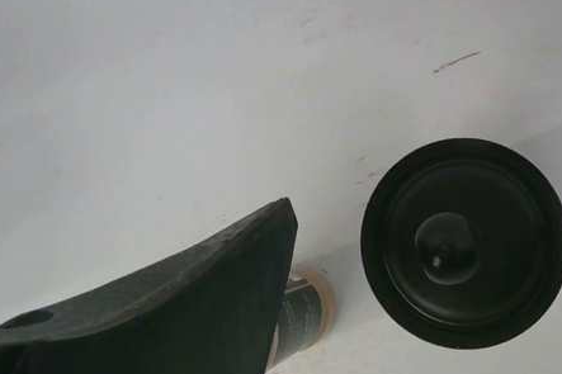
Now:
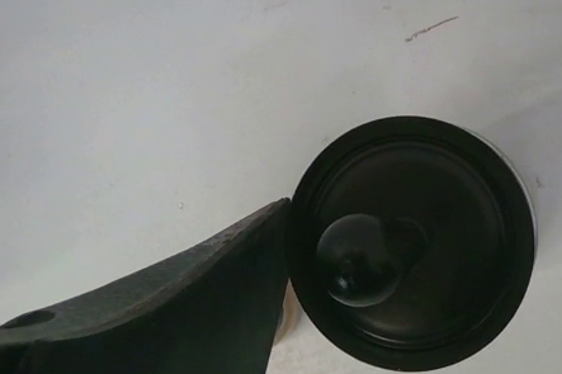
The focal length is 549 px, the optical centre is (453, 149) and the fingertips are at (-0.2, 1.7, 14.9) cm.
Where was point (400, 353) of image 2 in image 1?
[456, 333]
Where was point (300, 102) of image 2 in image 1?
[336, 125]
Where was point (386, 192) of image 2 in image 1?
[447, 200]
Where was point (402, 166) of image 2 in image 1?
[462, 179]
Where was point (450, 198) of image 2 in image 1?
[501, 205]
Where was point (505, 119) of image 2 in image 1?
[525, 142]
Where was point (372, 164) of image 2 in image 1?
[435, 177]
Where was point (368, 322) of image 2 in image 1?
[430, 308]
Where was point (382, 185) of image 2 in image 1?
[444, 195]
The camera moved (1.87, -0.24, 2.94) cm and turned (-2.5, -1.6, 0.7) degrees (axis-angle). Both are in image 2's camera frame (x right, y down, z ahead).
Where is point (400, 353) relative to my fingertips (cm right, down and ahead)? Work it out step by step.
In image 1: (456, 333)
Lens distortion: small
Corrected for the turn = (456, 333) rotated by (2.5, 1.6, -0.7) degrees = (473, 307)
Shift in x = 473 - 400 = 73 px
Pixels from centre = 473 - 453 = 20 px
Depth = (focal length * move right - pixels from centre * move ahead) / shift = (549 * 1.87 - 20 * 2.94) / 73 = (1026.63 - 58.8) / 73 = 967.83 / 73 = 13.3 cm
Right of the camera = (x - centre x) * depth / focal length = (400 - 453) * 13.3 / 549 = -1.3 cm
Down from the camera = (y - centre y) * depth / focal length = (353 - 149) * 13.3 / 549 = 4.9 cm
Offset = (right, down, depth) - fingertips = (-1.3, 4.9, 13.3) - (-0.2, 1.7, 14.9) = (-1.1, 3.2, -1.6) cm
Would the fingertips close on that exact spot? maybe
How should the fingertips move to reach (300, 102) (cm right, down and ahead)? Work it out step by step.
In image 1: (336, 125)
Lens distortion: small
Corrected for the turn = (336, 125) rotated by (2.5, 1.6, -0.7) degrees = (351, 102)
Shift in x = 351 - 300 = 51 px
Pixels from centre = 351 - 453 = -102 px
Depth = (focal length * move right - pixels from centre * move ahead) / shift = (549 * 1.87 - (-102) * 2.94) / 51 = (1026.63 - (-299.88)) / 51 = 1326.51 / 51 = 26.0 cm
Right of the camera = (x - centre x) * depth / focal length = (300 - 453) * 26.0 / 549 = -7.2 cm
Down from the camera = (y - centre y) * depth / focal length = (102 - 149) * 26.0 / 549 = -2.2 cm
Offset = (right, down, depth) - fingertips = (-7.2, -2.2, 26.0) - (-0.2, 1.7, 14.9) = (-7.0, -3.9, 11.1) cm
Would the fingertips close on that exact spot? no
